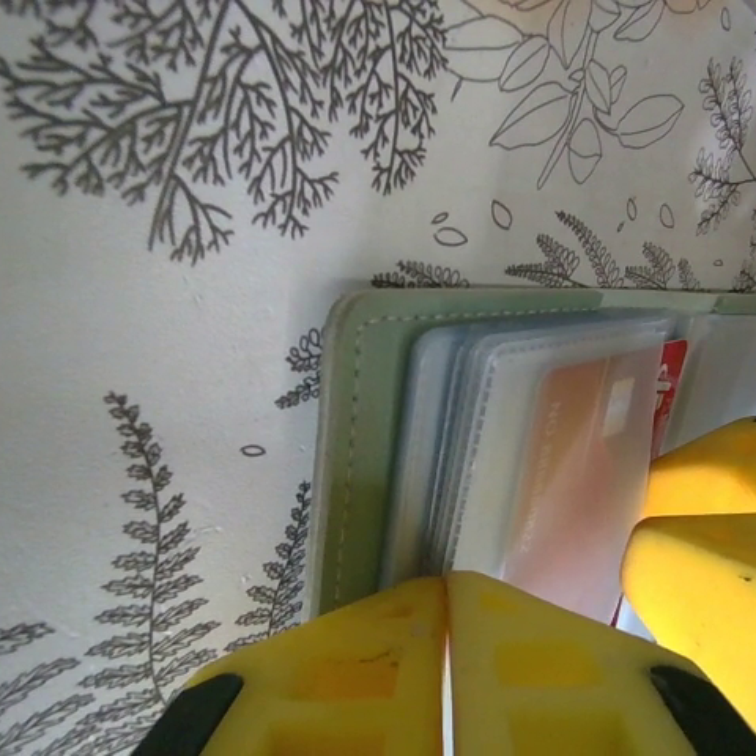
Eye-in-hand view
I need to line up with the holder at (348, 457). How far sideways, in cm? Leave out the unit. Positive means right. -1.3
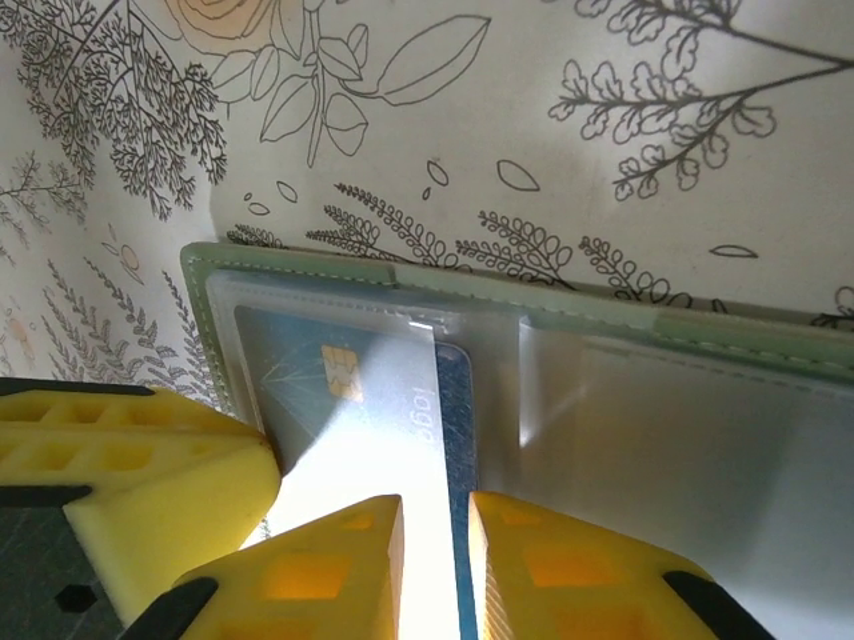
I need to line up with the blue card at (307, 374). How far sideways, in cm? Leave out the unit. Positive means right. -2.5
